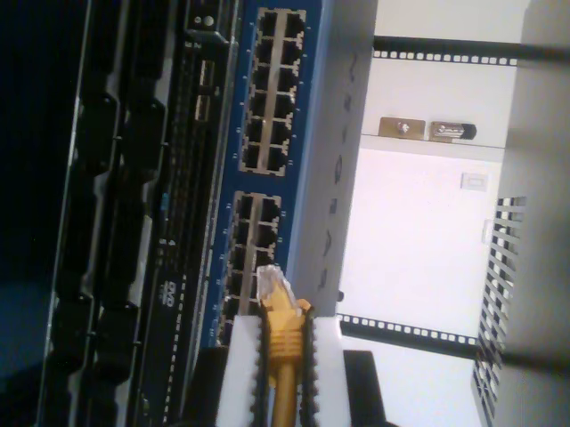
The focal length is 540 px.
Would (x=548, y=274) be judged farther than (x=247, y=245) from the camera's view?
Yes

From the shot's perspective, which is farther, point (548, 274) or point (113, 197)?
point (548, 274)

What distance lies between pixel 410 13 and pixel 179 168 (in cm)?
320.5

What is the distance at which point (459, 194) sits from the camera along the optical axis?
3.085 meters

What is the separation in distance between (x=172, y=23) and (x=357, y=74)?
0.177 metres

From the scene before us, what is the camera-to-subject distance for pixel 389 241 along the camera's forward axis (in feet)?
10.052

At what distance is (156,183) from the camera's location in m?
0.293

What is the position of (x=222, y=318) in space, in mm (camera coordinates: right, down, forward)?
(-38, 59, 296)

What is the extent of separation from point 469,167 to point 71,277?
3048mm

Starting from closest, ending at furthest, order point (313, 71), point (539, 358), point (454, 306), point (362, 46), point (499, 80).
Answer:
1. point (313, 71)
2. point (539, 358)
3. point (362, 46)
4. point (454, 306)
5. point (499, 80)

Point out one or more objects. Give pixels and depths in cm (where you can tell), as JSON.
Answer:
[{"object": "small clear plug", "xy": [269, 283]}, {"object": "cable", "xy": [282, 357]}, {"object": "blue network switch", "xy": [307, 133], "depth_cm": 28.9}]

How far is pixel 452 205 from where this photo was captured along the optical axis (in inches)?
120.99

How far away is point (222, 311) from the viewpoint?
11.69 inches

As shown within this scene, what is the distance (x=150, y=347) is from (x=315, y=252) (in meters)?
0.120

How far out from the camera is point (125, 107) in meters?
0.302

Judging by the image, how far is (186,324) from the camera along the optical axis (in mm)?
291

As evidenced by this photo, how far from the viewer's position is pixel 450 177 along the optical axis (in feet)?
10.273

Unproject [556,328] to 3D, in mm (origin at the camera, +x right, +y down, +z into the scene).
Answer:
(160, 71, 330)
